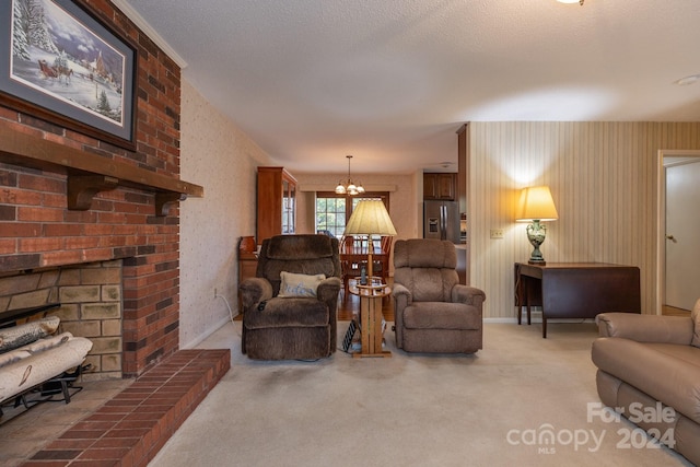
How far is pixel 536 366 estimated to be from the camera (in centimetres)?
261

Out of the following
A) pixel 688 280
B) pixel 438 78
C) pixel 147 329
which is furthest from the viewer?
pixel 688 280

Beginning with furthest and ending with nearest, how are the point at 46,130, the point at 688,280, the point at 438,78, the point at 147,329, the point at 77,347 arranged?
the point at 688,280 > the point at 438,78 > the point at 147,329 > the point at 77,347 > the point at 46,130

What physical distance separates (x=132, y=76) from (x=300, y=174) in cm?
539

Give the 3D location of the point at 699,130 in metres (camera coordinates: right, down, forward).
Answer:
(4.11, -1.21, 3.88)

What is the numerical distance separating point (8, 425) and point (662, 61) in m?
4.62

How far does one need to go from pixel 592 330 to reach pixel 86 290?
456 cm

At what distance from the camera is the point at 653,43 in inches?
87.4

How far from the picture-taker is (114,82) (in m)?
1.83

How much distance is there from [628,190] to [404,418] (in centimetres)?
390

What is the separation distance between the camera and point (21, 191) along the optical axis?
1354mm

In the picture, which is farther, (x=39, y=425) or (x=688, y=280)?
(x=688, y=280)

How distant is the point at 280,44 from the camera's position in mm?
2238

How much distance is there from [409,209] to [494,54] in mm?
5080

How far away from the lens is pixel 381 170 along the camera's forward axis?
6.94 metres

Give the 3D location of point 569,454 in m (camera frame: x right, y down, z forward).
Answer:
(1.06, 1.07, 1.60)

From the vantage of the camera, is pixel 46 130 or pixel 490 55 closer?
pixel 46 130

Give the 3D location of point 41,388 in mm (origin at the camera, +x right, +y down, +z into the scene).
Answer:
(-1699, 854, 1815)

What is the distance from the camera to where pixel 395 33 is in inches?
83.2

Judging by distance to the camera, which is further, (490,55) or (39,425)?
(490,55)

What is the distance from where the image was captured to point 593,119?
382 cm

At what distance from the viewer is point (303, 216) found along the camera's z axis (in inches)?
293

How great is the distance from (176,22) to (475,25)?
72.5 inches
